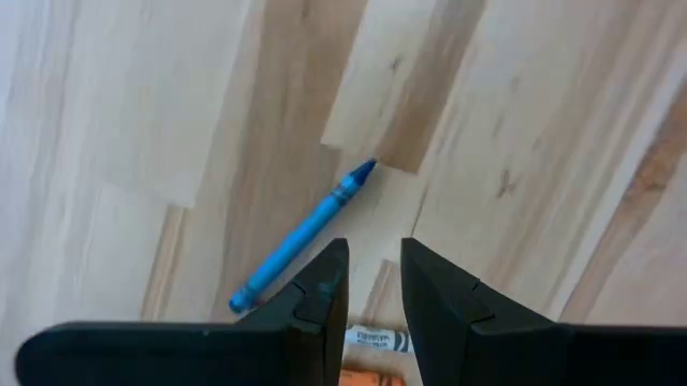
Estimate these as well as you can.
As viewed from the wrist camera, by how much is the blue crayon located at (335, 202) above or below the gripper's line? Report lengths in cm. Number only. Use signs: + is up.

0.3

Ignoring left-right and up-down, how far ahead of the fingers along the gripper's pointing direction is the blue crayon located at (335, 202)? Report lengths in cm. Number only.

3.9

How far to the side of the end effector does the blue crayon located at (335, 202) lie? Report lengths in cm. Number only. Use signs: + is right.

-1.5

